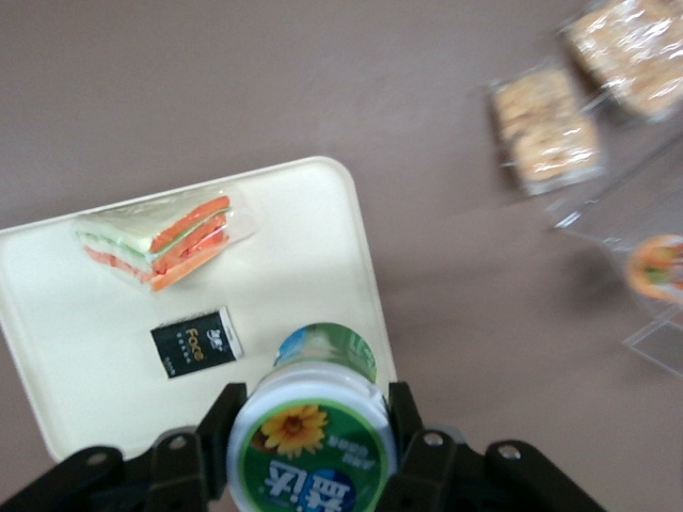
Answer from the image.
Where in the image do you see any snack packets, and how far from the camera (in inches)?
Answer:
x=546, y=138, 14 inches
How far is pixel x=555, y=171 away from pixel x=102, y=70, in inches? Round it. Digits only.
Answer:
17
Quick one: depth of pixel x=525, y=148, in inches? Round it. Digits only.
Answer:
14
